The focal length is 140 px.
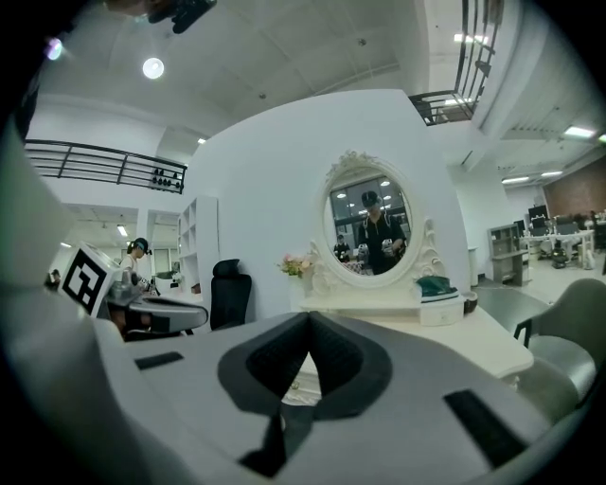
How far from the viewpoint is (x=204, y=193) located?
6.101 ft

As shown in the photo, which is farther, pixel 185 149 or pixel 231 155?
pixel 185 149

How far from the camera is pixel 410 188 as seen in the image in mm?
556

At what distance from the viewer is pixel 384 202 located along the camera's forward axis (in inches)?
25.87

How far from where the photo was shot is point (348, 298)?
2.229 feet

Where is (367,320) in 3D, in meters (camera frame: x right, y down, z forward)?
(0.281, 0.366, 0.578)

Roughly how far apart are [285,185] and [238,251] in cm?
75.3

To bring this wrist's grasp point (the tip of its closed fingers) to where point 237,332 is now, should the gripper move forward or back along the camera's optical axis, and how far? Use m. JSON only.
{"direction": "back", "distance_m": 0.038}

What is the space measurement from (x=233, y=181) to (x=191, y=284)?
151.8 cm

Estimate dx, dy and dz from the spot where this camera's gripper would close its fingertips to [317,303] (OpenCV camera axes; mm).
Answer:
(63, 265, 584)

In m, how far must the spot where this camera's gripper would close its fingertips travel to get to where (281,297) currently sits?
0.94

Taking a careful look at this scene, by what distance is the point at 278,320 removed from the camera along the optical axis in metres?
0.09

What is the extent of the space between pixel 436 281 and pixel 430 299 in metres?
0.08

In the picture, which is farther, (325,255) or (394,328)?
(325,255)

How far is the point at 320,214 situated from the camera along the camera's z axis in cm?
80.7

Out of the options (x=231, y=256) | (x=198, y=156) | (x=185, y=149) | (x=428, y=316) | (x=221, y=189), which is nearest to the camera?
(x=428, y=316)

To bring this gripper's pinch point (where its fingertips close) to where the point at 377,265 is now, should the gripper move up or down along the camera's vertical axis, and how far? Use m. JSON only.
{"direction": "down", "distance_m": 0.071}

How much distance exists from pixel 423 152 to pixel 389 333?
868mm

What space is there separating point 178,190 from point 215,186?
2.39 m

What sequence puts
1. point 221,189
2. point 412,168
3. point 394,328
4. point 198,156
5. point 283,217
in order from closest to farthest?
point 394,328
point 412,168
point 283,217
point 221,189
point 198,156

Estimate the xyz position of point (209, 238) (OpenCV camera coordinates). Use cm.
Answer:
(-108.5, -3.1, 142.2)

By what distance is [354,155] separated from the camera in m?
0.67

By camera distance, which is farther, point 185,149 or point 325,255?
point 185,149

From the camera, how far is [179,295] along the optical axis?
1568 millimetres

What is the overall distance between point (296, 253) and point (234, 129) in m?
2.00

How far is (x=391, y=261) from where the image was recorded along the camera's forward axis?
0.64 meters

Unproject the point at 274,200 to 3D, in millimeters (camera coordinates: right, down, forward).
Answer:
(-240, -300, 1019)
